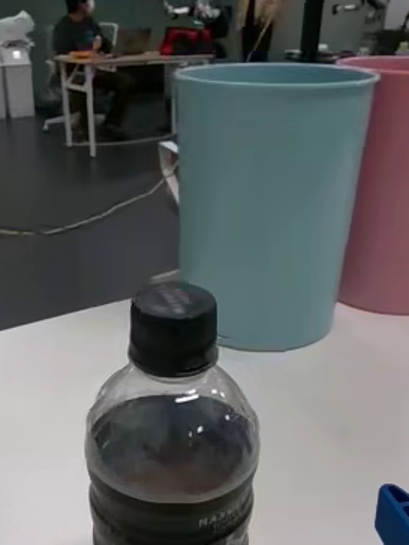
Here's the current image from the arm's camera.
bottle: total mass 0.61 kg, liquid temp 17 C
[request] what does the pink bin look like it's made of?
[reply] It looks like it's made of plastic.
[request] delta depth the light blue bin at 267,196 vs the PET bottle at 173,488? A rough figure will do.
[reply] 27 cm
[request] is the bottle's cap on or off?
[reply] cap is on
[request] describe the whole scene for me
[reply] A bottle of dark drink stands on a white tabletop, with a light blue bin and a pink bin behind it. Part of a blue object pokes in at the lower right. In the background someone in a face mask sits at a desk in a room with a dark floor.
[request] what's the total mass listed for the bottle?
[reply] 0.61 kg
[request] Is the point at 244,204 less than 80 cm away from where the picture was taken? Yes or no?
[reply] yes
